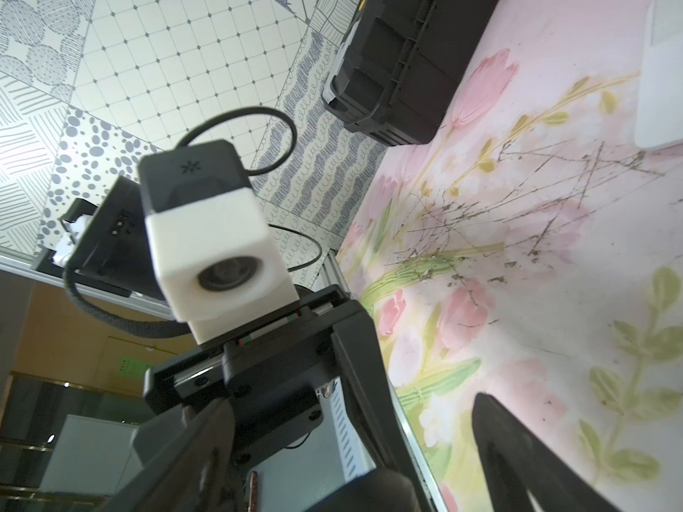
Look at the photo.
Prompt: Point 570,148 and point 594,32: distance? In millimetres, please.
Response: Around 120mm

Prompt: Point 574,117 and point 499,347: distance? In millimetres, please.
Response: Around 208mm

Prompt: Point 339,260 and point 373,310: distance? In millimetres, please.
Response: Around 244mm

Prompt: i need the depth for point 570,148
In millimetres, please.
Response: Around 249mm

